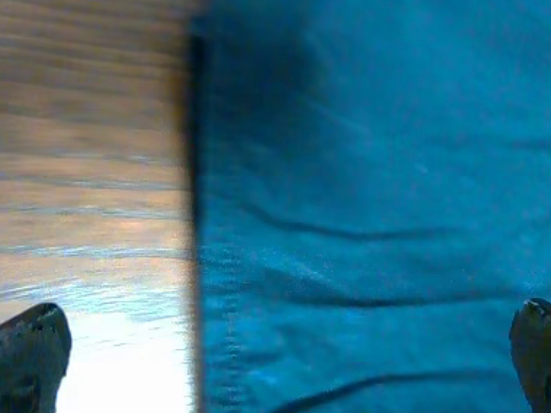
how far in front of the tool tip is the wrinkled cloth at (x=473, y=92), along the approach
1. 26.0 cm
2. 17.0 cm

2

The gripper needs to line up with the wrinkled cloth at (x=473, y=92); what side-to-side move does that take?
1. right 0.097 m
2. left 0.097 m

1

